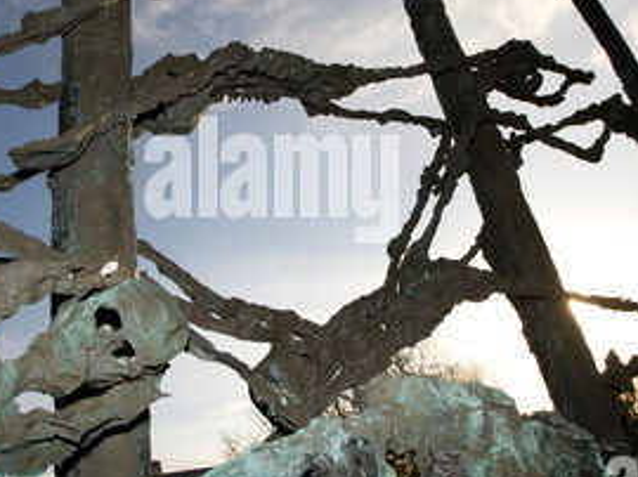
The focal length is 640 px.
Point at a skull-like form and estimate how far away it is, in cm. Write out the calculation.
Location: (107, 341)
Edges: (20, 376), (180, 308)
Size in the image = √((180 - 20)² + (376 - 308)²) = 174 px
Actual size ≈ 23.0 cm
Distance = focal length × actual size / size in the image = 640 × 23.0 / 174 = 84.6 cm
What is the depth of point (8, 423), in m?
0.778
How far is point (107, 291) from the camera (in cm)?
86.1
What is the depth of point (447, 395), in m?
1.086
